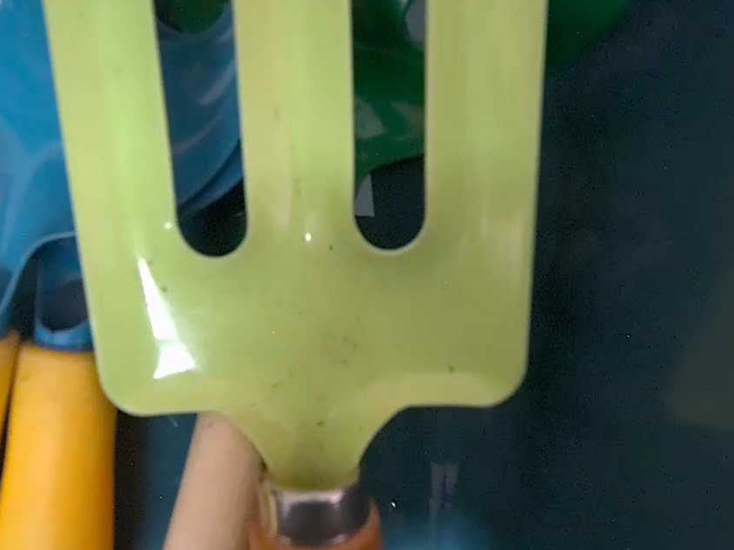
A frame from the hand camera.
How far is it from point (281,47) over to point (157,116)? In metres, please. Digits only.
0.019
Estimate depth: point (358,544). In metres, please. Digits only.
0.078
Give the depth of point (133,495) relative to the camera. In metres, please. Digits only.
0.118
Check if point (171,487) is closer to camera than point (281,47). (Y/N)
N
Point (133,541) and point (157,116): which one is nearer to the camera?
point (157,116)
